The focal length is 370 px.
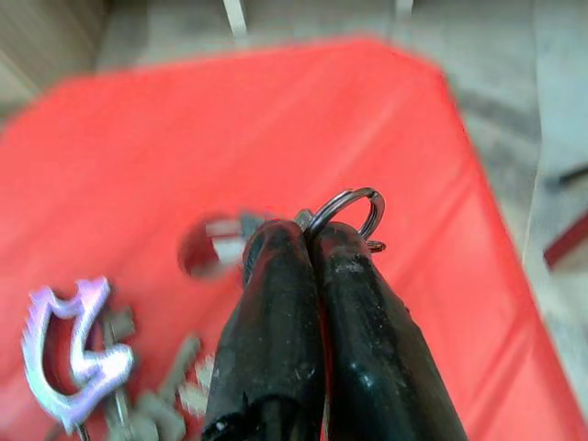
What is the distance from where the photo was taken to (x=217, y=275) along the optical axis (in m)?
0.16

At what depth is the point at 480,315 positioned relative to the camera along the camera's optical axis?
0.14m

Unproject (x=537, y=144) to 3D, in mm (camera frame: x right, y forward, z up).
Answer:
(457, 673, 130)

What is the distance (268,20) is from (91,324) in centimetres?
89.8

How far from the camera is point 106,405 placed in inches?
5.39

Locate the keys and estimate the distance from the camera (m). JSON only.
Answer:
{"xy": [139, 404], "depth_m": 0.137}

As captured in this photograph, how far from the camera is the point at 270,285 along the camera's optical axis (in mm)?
63

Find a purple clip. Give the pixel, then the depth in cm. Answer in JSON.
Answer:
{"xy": [69, 341], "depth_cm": 15.0}

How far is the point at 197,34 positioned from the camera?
2.940 ft

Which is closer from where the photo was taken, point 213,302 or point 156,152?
point 213,302

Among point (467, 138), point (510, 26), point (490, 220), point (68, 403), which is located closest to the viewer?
point (68, 403)

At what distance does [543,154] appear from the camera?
0.66 metres

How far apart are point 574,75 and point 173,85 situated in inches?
33.51

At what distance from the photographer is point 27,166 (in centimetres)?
20.5

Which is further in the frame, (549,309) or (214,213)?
(549,309)

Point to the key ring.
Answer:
(354,209)

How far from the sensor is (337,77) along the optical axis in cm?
20.3

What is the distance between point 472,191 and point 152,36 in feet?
3.16

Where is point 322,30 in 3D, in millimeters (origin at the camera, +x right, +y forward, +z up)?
(77, 855, 429)

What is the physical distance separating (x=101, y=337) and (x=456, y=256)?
0.15 metres
